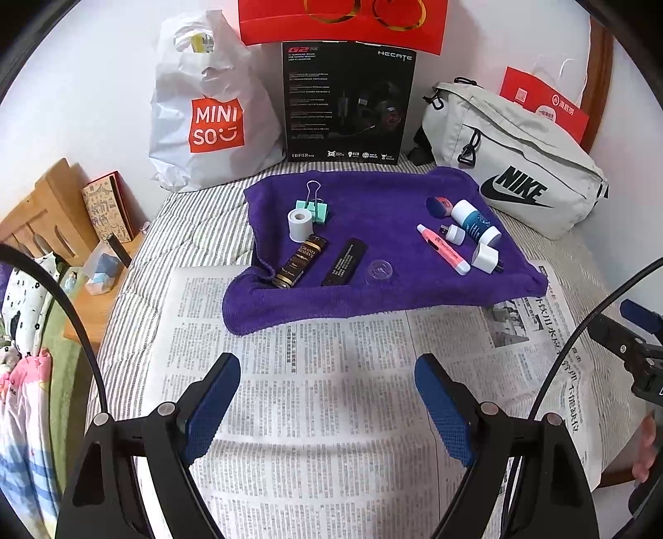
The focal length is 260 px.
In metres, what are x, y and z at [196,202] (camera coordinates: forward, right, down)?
(0.367, -0.218, -0.142)

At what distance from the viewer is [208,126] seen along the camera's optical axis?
28.1cm

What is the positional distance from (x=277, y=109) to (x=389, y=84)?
0.644 feet

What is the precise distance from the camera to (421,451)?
0.556ft

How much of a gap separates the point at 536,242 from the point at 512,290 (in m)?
0.187

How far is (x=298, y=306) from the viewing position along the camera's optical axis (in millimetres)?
234

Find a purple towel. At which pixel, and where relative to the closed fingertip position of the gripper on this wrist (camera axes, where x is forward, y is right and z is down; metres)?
[373,199], offset (0.227, 0.069, -0.166)

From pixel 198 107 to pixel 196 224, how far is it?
18.1 centimetres

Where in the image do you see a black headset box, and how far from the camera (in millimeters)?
(346, 103), 338 millimeters

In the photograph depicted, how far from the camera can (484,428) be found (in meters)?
0.061

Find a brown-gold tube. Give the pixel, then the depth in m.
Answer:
(299, 261), 0.274 m

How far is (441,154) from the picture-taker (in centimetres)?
38.2

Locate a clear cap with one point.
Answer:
[380,270]

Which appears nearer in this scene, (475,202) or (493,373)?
(493,373)

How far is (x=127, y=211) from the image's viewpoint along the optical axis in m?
0.566

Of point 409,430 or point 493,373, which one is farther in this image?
point 493,373

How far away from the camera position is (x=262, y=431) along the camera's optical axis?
7.26 inches

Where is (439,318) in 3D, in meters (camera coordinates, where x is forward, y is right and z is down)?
(0.251, 0.119, 0.032)

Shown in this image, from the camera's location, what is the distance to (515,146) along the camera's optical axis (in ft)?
0.933

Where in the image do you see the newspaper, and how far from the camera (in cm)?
(332, 414), 19.4 cm

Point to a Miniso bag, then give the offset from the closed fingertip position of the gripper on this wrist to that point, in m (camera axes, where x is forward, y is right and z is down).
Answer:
(207,108), offset (0.132, -0.169, -0.287)

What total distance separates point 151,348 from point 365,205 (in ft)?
1.086

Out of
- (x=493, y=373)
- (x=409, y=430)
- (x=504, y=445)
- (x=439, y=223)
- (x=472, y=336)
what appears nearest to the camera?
(x=504, y=445)
